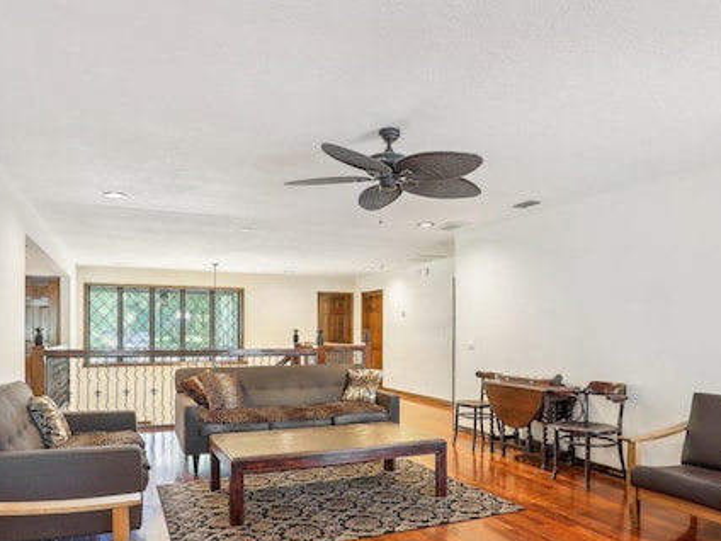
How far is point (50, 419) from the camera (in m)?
3.219
